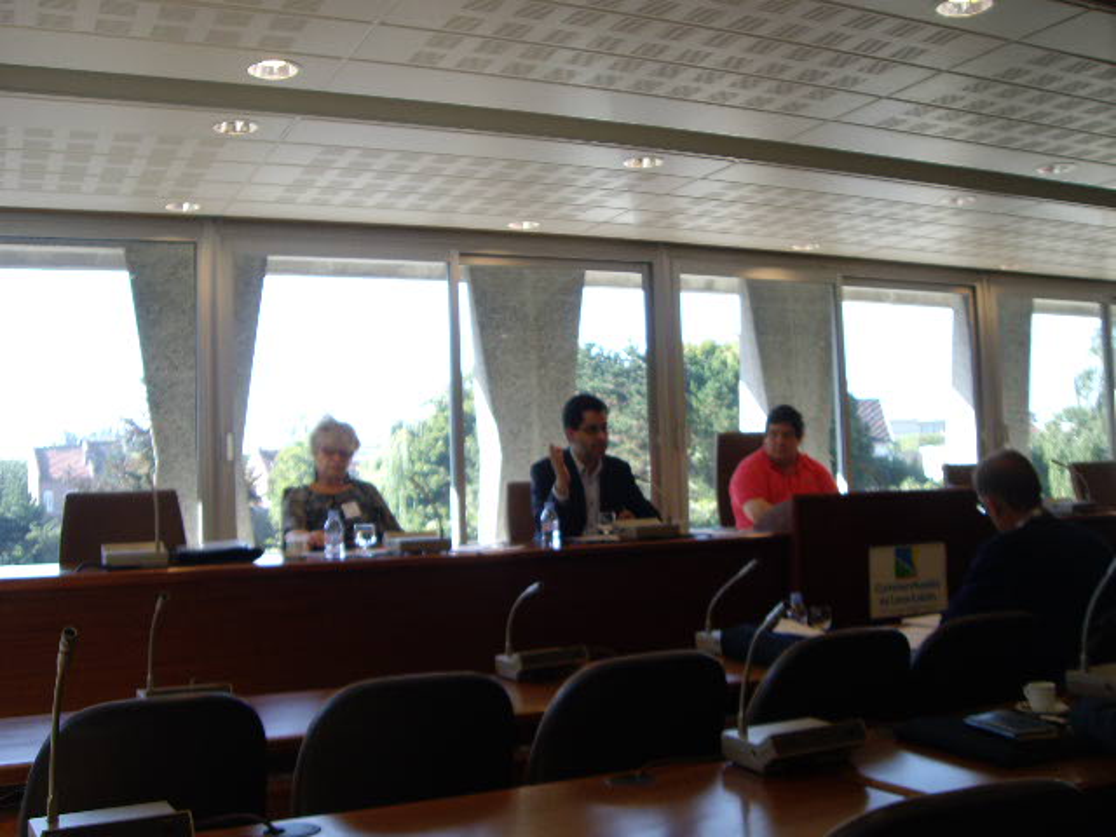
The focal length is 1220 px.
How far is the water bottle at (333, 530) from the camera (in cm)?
443.3
